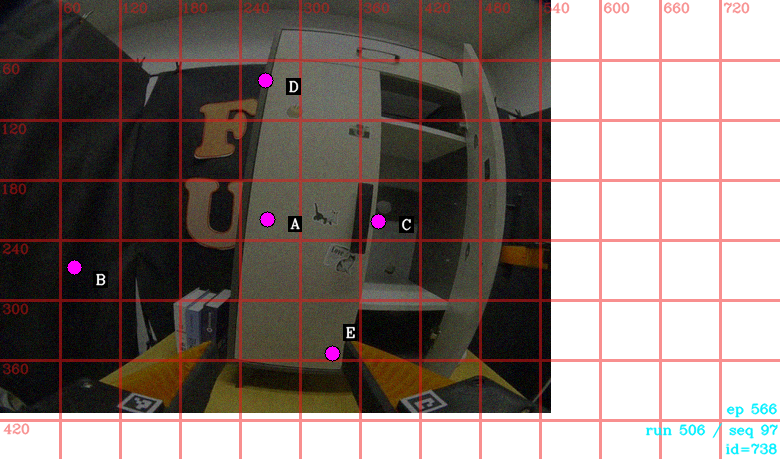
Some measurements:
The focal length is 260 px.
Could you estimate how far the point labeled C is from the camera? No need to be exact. Roughly 78 cm.
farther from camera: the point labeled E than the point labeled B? No.
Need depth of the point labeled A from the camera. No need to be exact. Roughly 51 cm.
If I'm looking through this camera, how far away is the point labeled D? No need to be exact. Roughly 53 cm.
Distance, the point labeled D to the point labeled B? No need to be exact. Roughly 97 cm.
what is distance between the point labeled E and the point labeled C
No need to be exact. Roughly 49 cm.
